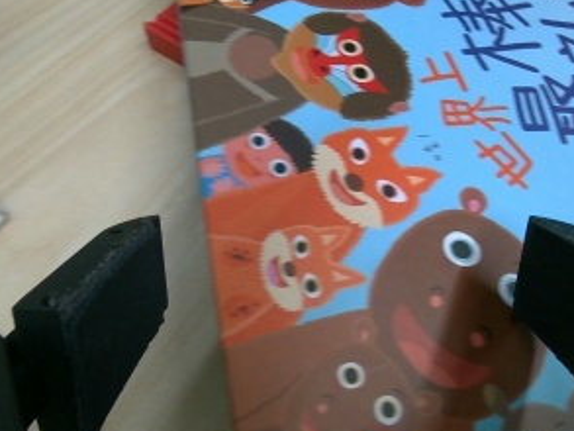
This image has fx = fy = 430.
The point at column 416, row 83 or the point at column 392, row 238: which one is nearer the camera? point at column 392, row 238
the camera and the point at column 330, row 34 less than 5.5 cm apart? No
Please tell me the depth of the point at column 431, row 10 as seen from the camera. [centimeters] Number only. 14.2
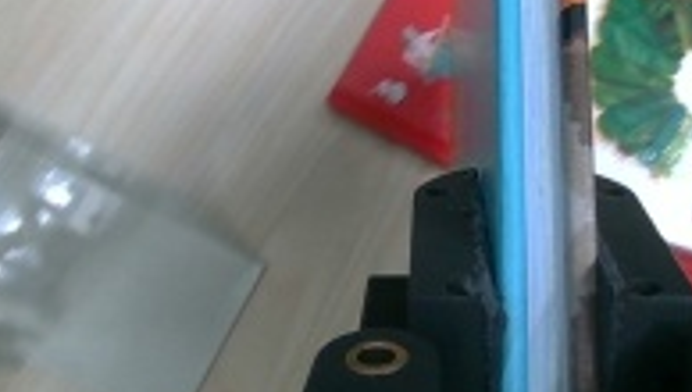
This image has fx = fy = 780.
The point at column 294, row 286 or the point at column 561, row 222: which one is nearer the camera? point at column 561, row 222
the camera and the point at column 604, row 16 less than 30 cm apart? No
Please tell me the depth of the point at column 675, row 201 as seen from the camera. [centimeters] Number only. 34.4
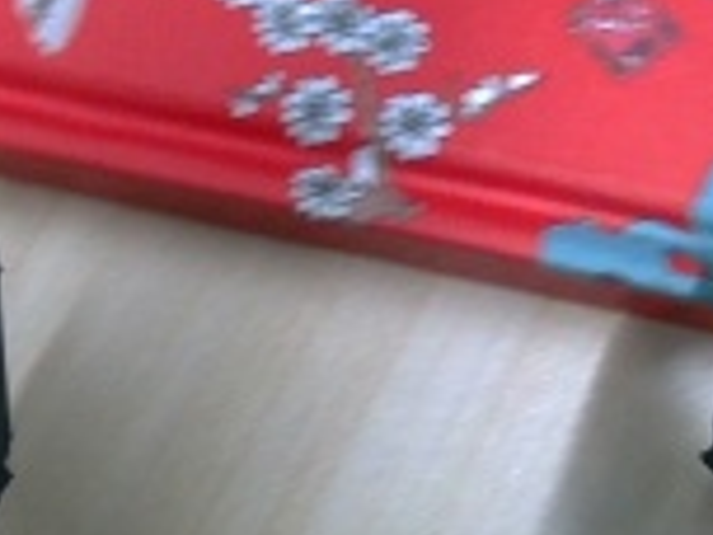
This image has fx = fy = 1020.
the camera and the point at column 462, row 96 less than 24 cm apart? Yes
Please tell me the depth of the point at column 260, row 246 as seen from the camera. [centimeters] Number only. 11.3
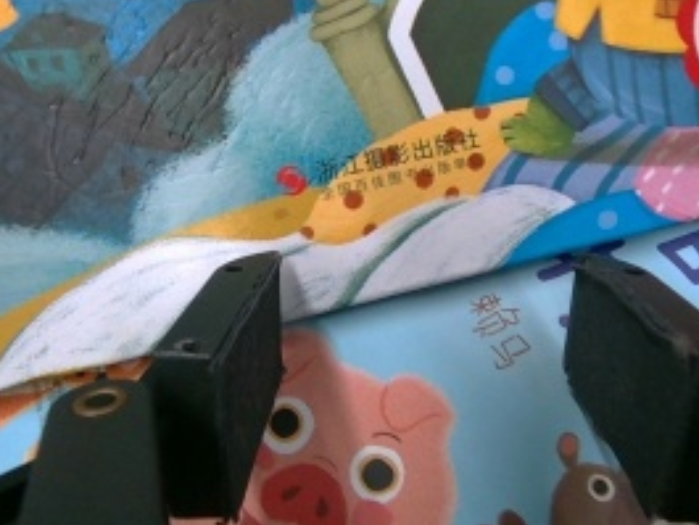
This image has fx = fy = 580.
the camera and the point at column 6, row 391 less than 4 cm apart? No
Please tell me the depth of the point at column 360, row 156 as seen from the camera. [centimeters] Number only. 9.4
